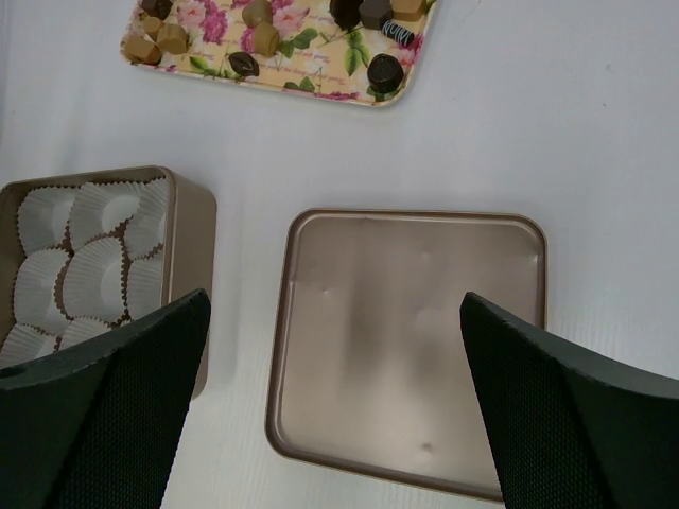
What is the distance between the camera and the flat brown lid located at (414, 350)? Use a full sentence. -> From the lens, the flat brown lid located at (414, 350) is about 29.1 cm away.
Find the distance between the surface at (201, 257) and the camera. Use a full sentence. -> In camera coordinates, the surface at (201, 257) has a depth of 33.1 cm.
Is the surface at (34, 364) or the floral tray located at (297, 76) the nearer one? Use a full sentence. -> Between the floral tray located at (297, 76) and the surface at (34, 364), the nearer to the camera turns out to be the surface at (34, 364).
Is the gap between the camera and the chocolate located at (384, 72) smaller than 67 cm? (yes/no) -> yes
